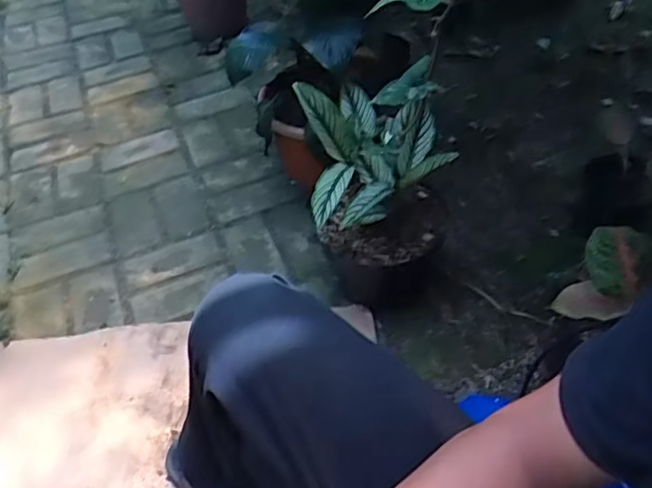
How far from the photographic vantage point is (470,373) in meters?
0.996

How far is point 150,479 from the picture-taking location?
0.920m

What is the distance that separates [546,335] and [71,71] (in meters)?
1.482

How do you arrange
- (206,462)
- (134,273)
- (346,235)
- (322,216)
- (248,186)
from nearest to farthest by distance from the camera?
(206,462) < (322,216) < (346,235) < (134,273) < (248,186)

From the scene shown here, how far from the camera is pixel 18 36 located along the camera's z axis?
2006mm

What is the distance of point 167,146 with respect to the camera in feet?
4.946

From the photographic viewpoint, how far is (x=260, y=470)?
46.0 centimetres

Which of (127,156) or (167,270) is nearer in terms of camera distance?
(167,270)

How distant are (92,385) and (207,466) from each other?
46.1 centimetres

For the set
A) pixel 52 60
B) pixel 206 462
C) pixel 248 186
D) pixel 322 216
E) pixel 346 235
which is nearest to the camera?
pixel 206 462

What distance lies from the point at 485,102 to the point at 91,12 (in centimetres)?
135.2

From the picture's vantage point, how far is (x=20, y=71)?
182.5 centimetres

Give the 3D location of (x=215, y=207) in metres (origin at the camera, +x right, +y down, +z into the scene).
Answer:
(-0.234, -0.077, 1.332)

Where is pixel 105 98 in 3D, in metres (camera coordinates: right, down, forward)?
(-0.585, -0.386, 1.669)

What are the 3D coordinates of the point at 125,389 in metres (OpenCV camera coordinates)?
(-0.327, 0.236, 1.023)

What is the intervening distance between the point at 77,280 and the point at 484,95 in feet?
3.248

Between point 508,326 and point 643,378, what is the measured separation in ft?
2.225

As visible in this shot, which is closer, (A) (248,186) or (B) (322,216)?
(B) (322,216)

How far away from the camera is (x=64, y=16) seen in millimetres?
2038

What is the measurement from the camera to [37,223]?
4.487 feet

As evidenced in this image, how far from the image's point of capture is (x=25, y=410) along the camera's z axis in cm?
101.4

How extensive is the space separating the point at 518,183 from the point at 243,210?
0.561m

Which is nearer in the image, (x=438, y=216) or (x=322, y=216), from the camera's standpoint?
(x=322, y=216)
